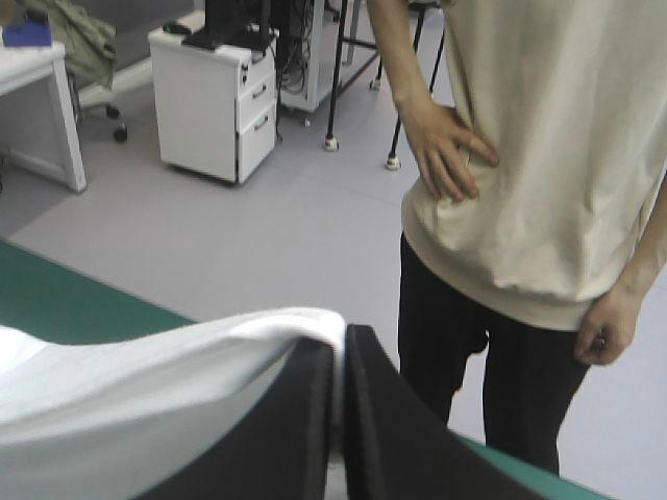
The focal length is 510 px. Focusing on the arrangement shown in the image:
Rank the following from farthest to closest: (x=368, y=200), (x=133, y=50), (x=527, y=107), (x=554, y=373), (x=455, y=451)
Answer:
(x=133, y=50), (x=368, y=200), (x=554, y=373), (x=527, y=107), (x=455, y=451)

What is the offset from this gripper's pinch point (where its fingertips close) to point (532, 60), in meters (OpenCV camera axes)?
(0.210, -0.207, 0.426)

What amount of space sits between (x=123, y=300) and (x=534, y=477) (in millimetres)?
577

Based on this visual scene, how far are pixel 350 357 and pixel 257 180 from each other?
85.18 inches

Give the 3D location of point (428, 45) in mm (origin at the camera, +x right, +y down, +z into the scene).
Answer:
(553, -1033, 2959)

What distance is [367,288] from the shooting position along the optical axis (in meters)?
1.776

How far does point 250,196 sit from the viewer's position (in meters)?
2.122

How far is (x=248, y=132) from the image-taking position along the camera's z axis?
208.3 centimetres

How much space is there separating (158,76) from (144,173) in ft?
1.361

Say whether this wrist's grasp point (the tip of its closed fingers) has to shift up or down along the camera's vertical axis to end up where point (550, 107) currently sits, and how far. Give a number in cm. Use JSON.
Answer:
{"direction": "up", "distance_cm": 15.8}

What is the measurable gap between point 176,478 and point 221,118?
202.0cm

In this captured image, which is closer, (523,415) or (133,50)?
(523,415)

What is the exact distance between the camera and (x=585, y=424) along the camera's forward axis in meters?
1.415

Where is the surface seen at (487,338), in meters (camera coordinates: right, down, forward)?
(0.261, 0.189, 0.869)

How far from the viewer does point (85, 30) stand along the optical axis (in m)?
1.952

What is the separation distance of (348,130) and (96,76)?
1.219 metres

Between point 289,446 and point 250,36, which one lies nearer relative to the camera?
point 289,446

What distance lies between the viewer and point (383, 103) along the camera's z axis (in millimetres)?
3061

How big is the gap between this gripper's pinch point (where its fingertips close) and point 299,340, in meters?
0.016

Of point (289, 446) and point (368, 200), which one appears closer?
point (289, 446)

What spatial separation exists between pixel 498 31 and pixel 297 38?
203.5 centimetres

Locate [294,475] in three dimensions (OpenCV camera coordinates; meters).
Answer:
(-0.005, 0.030, 0.063)

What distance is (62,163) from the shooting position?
1969 millimetres

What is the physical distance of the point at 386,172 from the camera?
2426 mm

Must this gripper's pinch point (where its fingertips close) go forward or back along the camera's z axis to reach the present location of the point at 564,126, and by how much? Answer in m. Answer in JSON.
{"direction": "forward", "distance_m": 0.445}

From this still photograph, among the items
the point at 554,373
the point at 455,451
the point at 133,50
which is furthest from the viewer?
the point at 133,50

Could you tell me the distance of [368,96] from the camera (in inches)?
122.67
